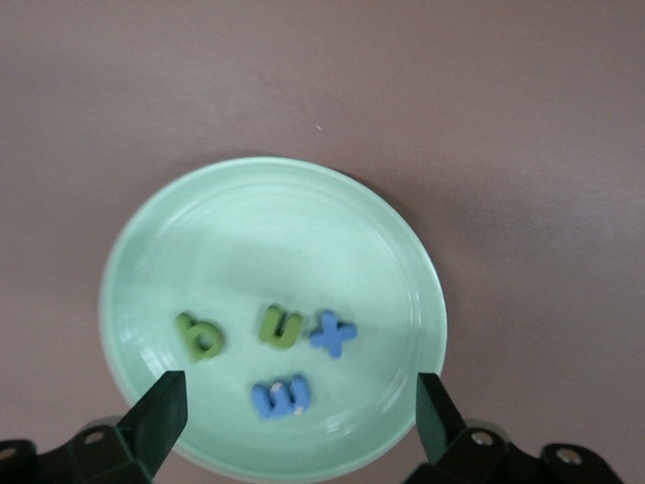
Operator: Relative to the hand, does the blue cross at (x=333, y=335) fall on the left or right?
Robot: From what I can see, right.
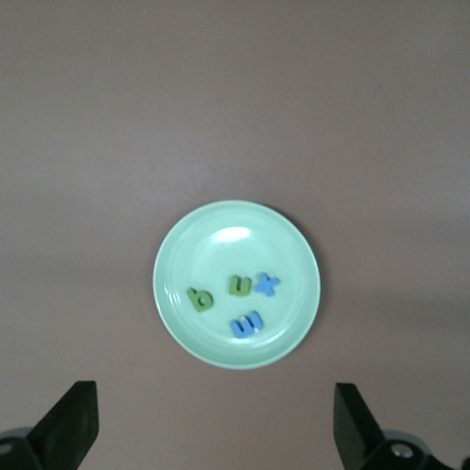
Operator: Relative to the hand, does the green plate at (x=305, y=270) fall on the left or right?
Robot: From what I can see, right.
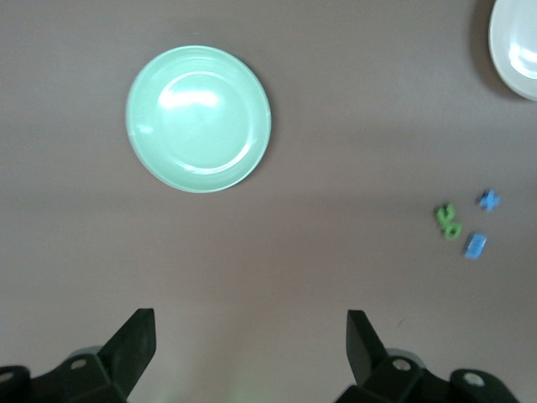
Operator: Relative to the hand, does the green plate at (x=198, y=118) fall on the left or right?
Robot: From what I can see, left.
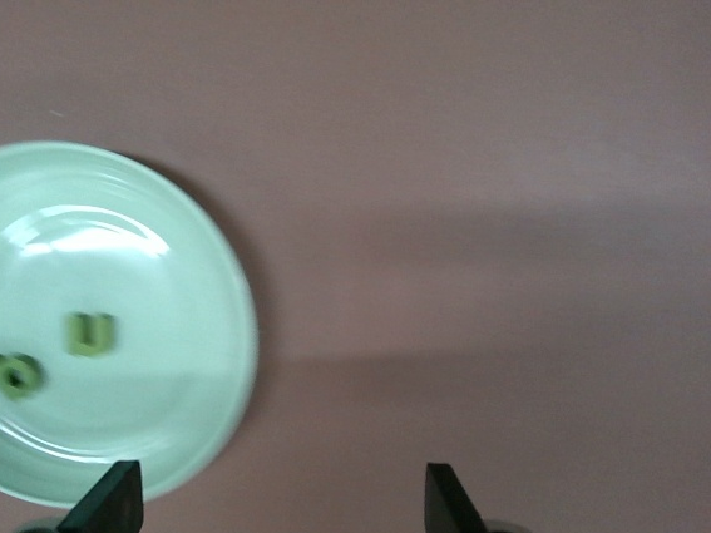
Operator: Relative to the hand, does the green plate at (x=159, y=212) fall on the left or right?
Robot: From what I can see, left.
